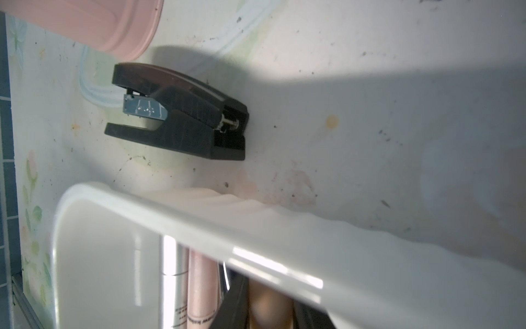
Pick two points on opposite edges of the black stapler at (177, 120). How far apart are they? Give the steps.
Physical size ≈ 3.9 cm
Opposite edges: (171, 149), (187, 76)
Size in the image = √((187 − 171)² + (149 − 76)²) = 75 px
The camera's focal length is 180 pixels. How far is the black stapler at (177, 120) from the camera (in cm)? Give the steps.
Distance = focal length × physical size ÷ size in the image = 180 × 3.9 ÷ 75 = 9.4 cm
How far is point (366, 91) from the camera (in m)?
0.084
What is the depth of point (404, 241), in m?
0.079
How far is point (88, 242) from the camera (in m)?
0.098
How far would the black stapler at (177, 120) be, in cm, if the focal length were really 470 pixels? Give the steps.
Distance = focal length × physical size ÷ size in the image = 470 × 3.9 ÷ 75 = 24.4 cm
